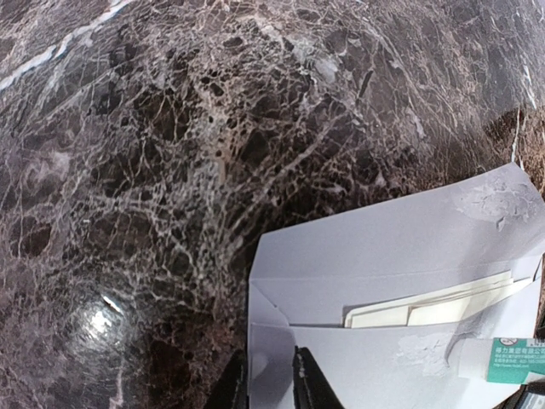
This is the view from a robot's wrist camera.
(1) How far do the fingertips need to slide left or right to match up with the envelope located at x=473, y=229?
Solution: Roughly 10.5 cm right for the envelope located at x=473, y=229.
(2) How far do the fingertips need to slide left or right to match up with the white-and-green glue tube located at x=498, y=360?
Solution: Roughly 10.6 cm right for the white-and-green glue tube located at x=498, y=360.
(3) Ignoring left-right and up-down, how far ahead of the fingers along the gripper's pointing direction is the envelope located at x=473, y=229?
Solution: Still 4.6 cm.
